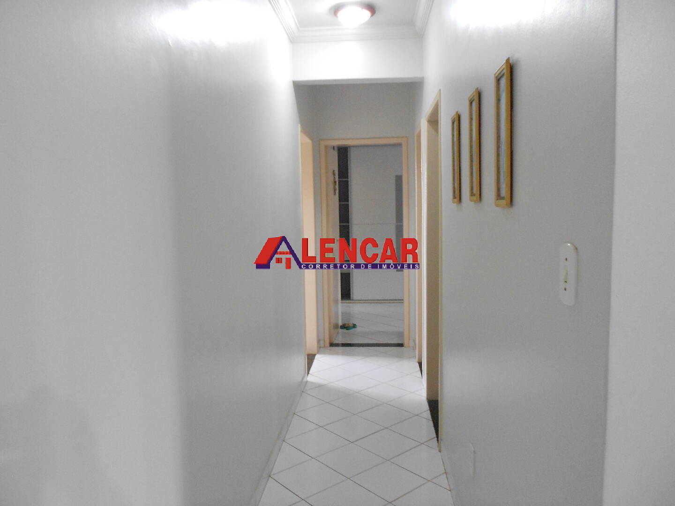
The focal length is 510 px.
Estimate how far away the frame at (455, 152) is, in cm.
226.4
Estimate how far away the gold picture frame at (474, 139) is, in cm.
181.8
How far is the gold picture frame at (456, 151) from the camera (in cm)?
226.4
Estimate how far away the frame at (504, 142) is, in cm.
139.7
